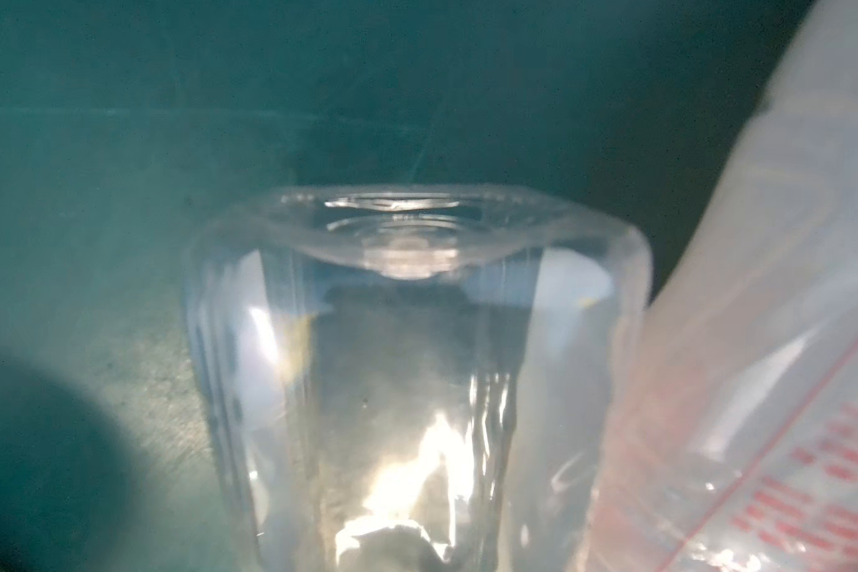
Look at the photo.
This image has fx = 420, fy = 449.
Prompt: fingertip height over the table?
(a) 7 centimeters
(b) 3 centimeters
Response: b

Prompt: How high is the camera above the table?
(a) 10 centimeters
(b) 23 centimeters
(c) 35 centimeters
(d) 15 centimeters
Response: a

